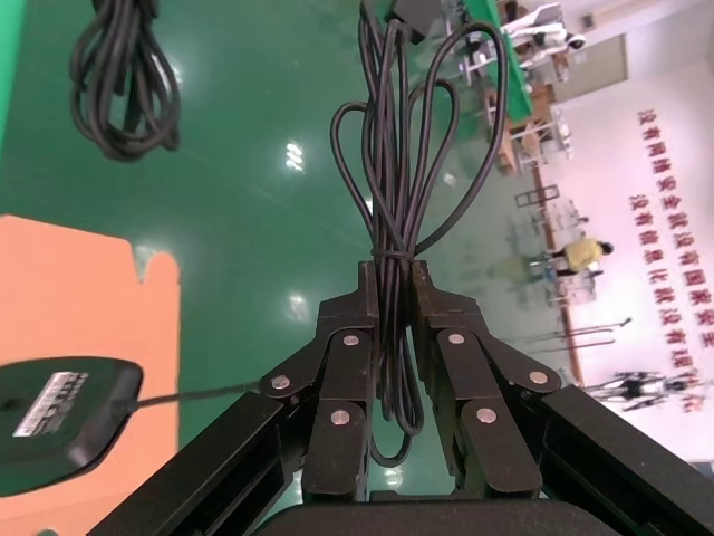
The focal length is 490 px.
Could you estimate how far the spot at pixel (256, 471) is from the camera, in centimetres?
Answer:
I'd say 8.8 centimetres.
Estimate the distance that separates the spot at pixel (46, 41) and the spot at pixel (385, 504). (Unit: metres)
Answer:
0.747 metres or so.
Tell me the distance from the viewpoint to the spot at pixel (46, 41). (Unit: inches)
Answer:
24.2 inches or so.
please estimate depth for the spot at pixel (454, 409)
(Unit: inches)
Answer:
It's roughly 3.6 inches from the lens.
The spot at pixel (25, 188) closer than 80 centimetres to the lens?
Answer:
Yes
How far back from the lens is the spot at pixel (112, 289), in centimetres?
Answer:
Close to 52.9 centimetres.
